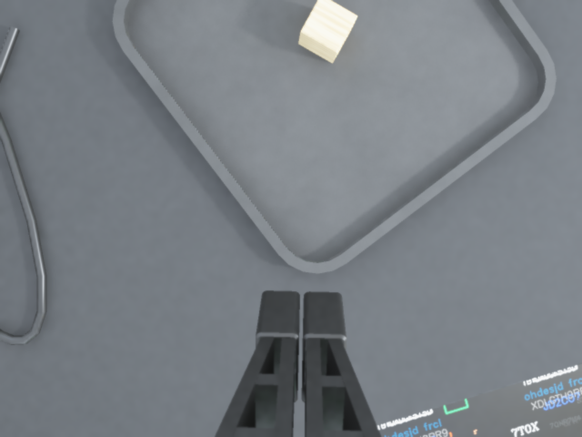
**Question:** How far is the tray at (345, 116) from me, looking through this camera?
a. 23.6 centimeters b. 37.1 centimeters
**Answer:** b. 37.1 centimeters

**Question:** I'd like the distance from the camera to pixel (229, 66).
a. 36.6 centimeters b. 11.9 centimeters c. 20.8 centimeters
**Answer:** a. 36.6 centimeters

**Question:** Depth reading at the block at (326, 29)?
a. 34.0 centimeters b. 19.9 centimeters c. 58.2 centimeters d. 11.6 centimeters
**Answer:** a. 34.0 centimeters

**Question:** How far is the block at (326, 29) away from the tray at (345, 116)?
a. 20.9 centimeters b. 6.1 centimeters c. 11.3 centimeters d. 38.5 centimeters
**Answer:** b. 6.1 centimeters

